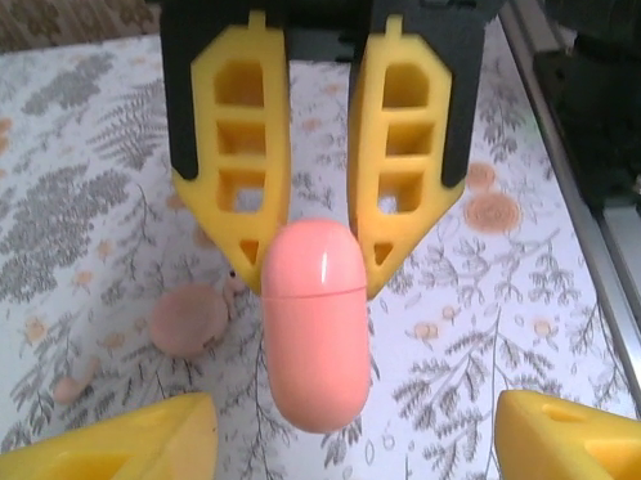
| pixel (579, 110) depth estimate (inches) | 14.6 |
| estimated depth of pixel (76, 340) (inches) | 13.5 |
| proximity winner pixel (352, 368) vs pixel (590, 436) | pixel (590, 436) |
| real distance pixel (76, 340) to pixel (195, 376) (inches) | 3.7 |
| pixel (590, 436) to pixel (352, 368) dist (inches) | 1.7 |
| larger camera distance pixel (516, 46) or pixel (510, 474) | pixel (516, 46) |
